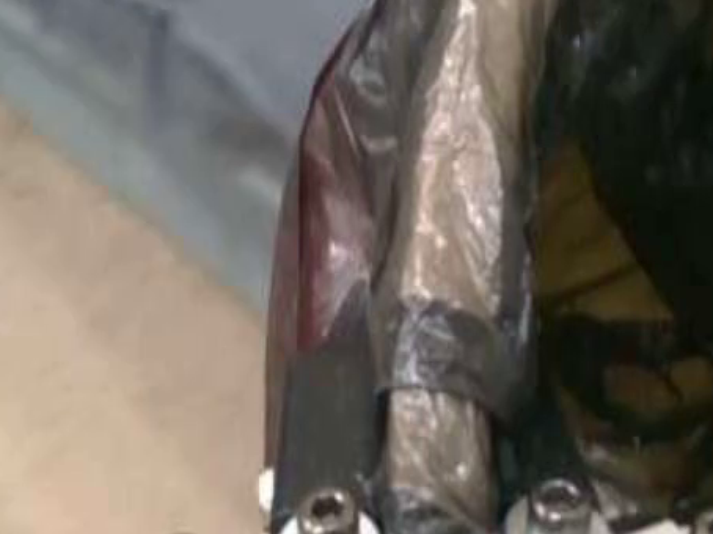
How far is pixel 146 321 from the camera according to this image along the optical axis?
3.064ft

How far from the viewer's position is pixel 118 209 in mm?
1132

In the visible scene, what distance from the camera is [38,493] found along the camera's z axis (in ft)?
2.517

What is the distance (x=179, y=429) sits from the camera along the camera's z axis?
31.22 inches

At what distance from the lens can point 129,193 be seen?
3.633 feet

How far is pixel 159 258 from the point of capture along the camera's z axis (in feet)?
3.348

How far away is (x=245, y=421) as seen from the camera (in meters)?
0.783

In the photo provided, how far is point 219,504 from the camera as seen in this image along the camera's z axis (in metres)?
0.716
